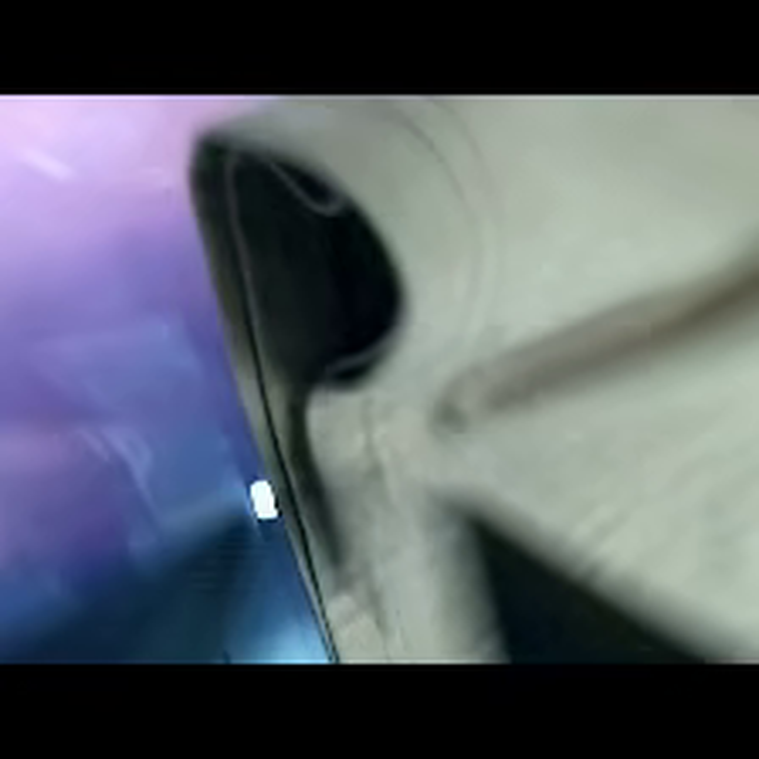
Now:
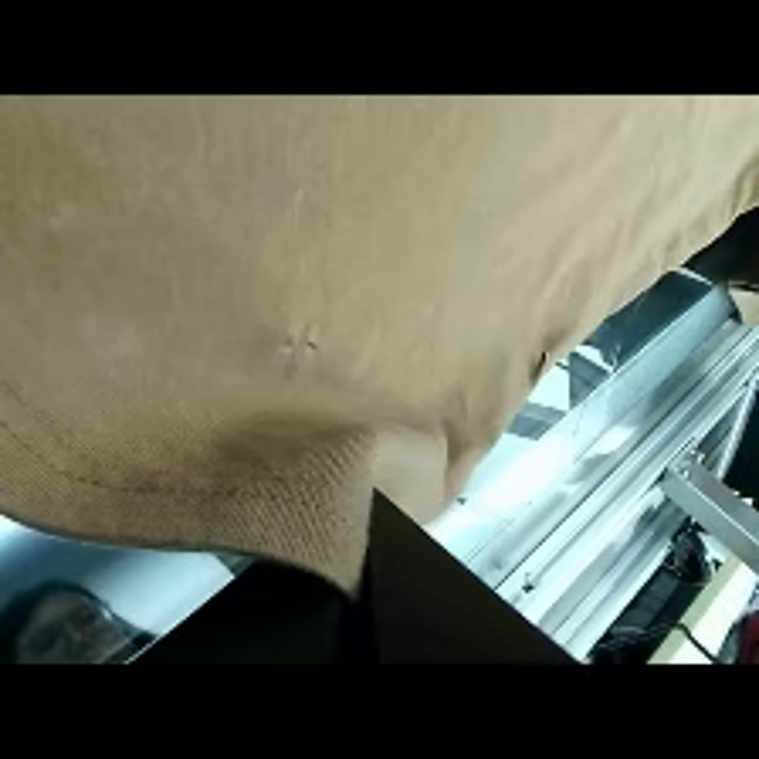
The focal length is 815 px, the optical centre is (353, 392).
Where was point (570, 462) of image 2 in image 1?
out of view
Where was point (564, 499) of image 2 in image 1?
out of view
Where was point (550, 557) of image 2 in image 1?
out of view
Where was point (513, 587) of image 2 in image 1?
out of view
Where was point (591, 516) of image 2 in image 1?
out of view
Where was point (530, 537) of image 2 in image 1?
out of view
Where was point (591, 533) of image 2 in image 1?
out of view
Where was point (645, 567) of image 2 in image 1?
out of view
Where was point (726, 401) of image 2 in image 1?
out of view
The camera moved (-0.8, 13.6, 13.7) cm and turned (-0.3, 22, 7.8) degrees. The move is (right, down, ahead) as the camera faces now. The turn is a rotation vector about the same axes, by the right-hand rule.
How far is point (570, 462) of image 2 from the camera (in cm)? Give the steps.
Same point in image 1: out of view, so can't triangulate
Depth ≈ 39.6 cm
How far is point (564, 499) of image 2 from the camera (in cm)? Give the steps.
Same point in image 1: out of view, so can't triangulate
Depth ≈ 41.8 cm
